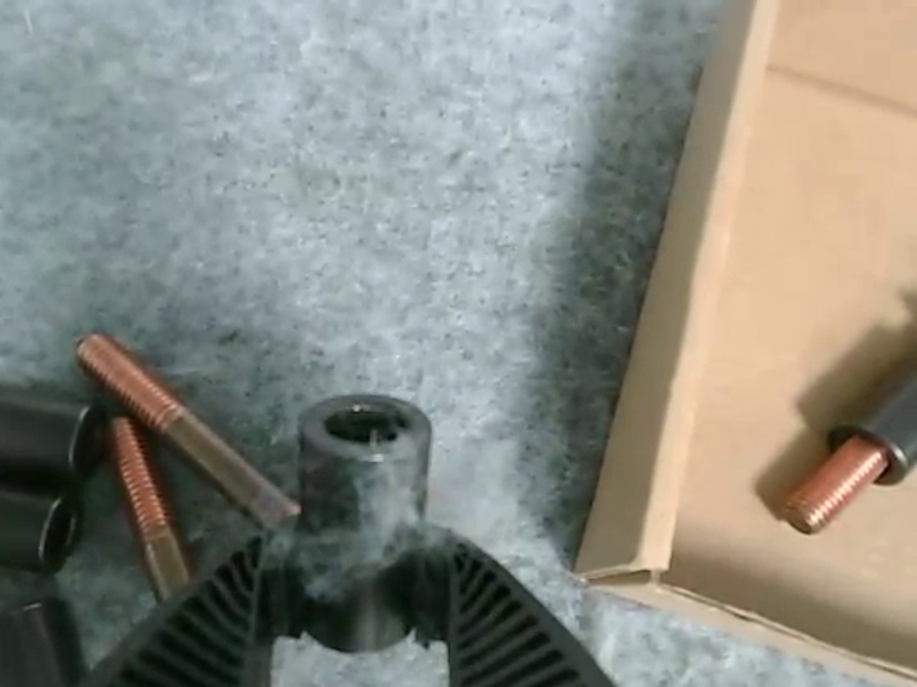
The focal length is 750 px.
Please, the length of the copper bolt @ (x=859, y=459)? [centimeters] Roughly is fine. About 3 centimeters
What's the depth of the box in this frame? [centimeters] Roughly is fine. About 19 centimeters
